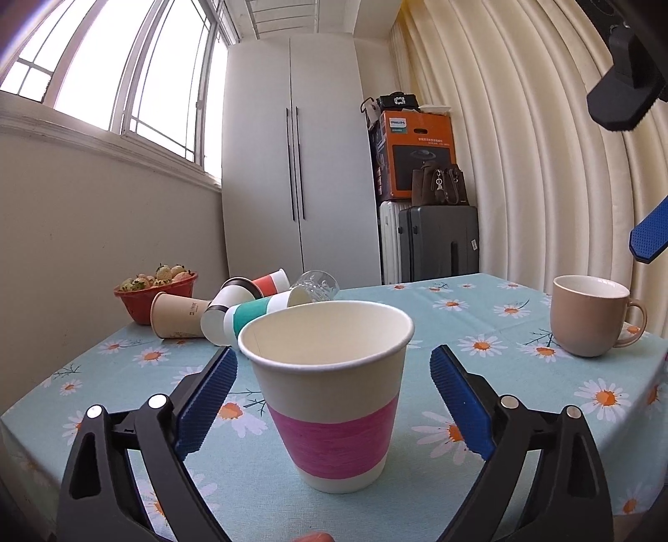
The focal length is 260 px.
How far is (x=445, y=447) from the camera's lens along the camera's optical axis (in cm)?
12.4

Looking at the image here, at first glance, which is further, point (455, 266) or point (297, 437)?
point (455, 266)

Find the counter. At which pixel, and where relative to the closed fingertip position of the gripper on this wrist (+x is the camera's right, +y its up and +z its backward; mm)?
(480, 334), offset (175, -32, -142)

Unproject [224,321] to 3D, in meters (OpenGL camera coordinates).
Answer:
(-0.127, -0.049, -0.276)

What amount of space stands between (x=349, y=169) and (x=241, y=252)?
892 mm

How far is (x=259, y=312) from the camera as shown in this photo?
0.854 feet

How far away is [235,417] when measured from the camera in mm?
170

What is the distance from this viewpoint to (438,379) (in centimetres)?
10.3

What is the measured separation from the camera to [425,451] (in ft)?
0.41

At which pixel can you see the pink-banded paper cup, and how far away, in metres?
(330, 396), 0.080 metres

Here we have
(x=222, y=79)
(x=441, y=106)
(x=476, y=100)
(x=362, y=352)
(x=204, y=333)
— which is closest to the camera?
(x=362, y=352)

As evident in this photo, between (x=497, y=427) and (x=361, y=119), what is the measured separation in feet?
6.04

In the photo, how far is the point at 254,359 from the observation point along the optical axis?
0.08m

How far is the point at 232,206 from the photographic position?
1.56m

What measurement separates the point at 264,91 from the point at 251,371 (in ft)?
6.18

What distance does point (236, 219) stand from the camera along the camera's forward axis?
5.180 feet

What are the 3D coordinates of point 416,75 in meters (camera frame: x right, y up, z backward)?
(0.627, 1.581, -1.469)

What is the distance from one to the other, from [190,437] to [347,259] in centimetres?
163.5

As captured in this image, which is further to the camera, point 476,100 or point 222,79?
point 222,79
